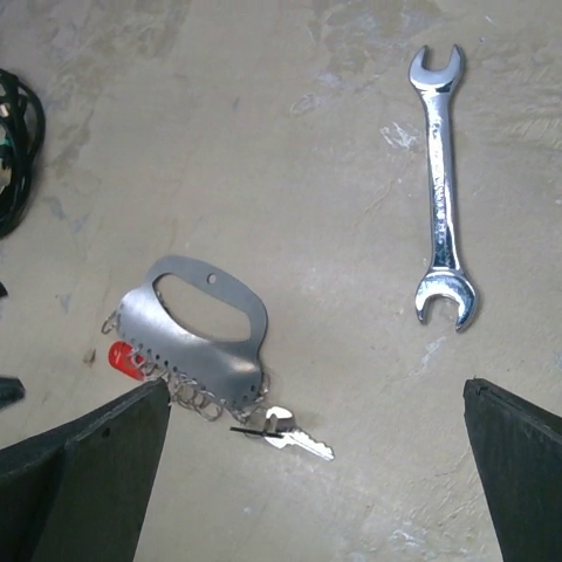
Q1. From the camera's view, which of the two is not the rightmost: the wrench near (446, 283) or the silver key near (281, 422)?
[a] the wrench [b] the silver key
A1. b

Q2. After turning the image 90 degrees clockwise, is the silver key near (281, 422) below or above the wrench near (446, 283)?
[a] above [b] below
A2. a

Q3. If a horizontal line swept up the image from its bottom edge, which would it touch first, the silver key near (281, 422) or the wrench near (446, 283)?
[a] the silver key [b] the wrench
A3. a

